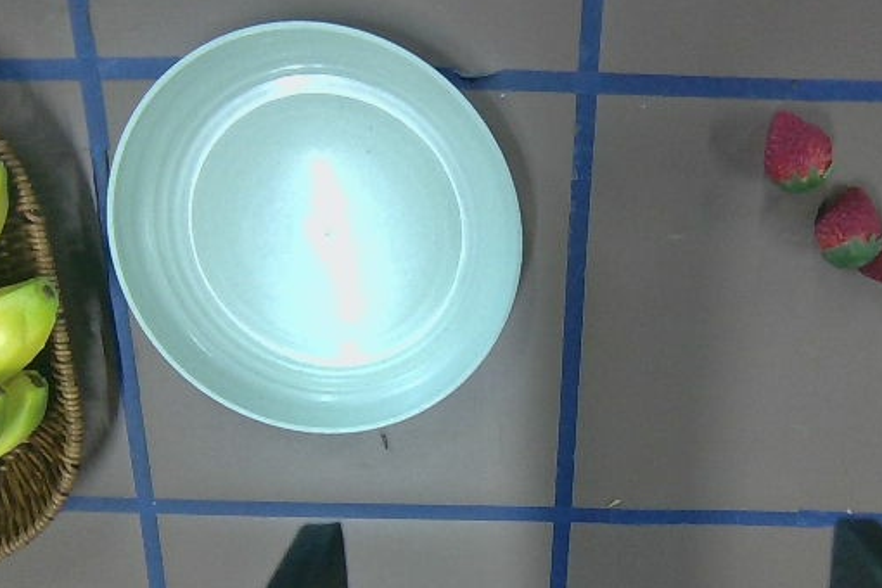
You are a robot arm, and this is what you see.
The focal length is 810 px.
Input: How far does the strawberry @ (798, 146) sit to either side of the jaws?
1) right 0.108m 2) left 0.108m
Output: 1
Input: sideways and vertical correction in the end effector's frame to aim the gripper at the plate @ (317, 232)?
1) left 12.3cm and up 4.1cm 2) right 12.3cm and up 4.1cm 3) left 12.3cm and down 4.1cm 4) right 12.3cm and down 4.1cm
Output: 1
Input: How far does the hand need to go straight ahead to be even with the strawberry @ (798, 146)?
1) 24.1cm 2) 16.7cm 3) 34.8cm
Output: 1
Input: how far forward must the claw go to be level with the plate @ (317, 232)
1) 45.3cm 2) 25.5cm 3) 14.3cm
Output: 2
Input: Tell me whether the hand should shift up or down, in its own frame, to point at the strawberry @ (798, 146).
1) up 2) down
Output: 1
